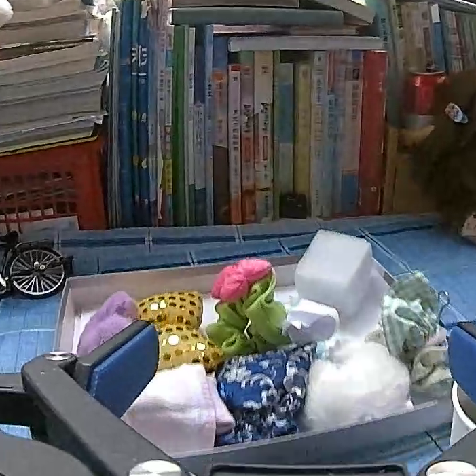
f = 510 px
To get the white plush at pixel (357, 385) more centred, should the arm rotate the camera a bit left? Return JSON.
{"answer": "no"}
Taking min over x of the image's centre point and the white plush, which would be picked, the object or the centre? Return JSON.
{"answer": "the centre"}
